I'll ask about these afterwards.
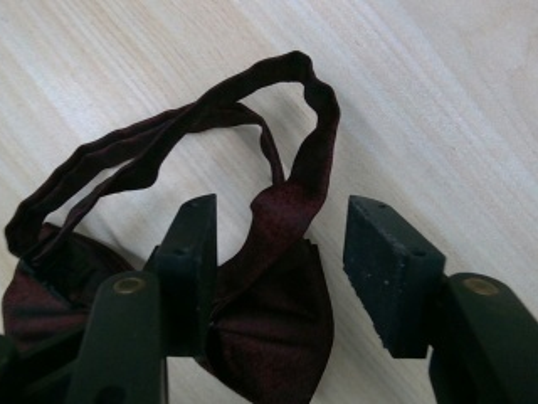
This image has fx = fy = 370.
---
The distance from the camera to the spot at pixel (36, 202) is 6 in.
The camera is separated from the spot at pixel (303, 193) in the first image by 5 in.
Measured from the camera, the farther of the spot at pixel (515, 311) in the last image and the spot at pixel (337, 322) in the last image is the spot at pixel (337, 322) in the last image.
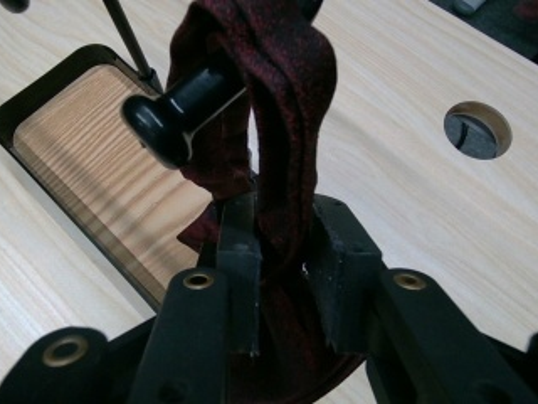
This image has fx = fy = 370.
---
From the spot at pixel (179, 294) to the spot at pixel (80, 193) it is 8 in.
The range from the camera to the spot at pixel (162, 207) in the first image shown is 6 in.
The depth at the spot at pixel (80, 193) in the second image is 9 in.
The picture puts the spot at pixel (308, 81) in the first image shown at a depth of 5 in.
